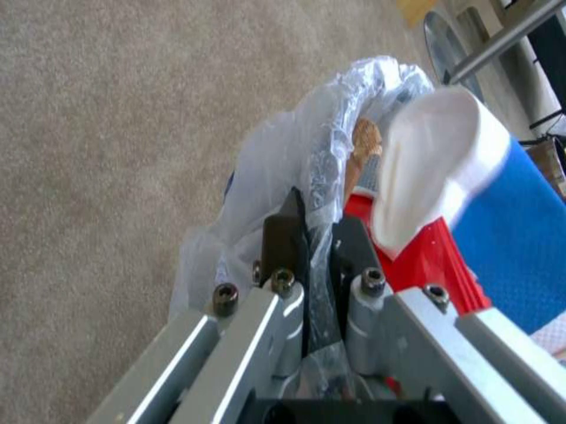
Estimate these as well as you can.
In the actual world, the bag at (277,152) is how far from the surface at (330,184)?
About 4.2 cm, straight-line.
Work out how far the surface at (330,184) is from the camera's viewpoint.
That's 11.4 cm.
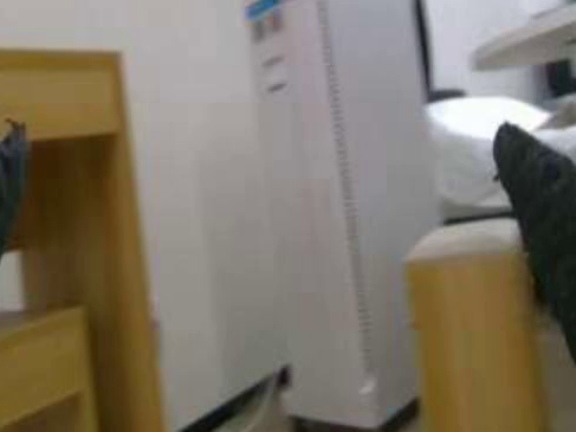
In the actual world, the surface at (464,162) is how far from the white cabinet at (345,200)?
About 118.2 cm, straight-line.
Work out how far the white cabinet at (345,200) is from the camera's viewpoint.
That's 158.6 cm.
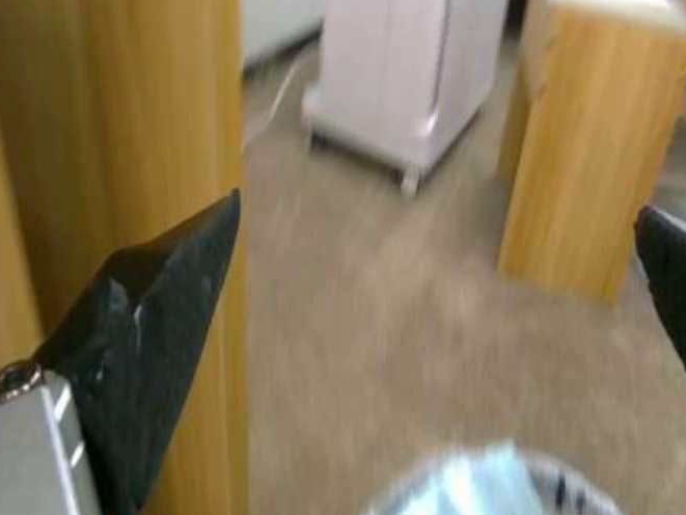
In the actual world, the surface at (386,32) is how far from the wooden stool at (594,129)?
About 44.2 cm, straight-line.
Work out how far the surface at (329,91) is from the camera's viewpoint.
That's 115.9 cm.
